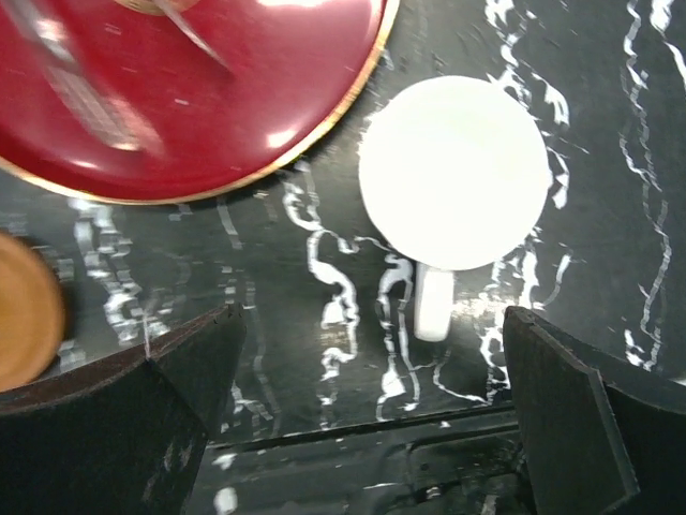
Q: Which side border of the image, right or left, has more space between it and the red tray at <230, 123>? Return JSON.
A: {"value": "right"}
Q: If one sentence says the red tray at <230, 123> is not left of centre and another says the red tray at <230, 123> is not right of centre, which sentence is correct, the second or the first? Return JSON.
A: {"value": "the second"}
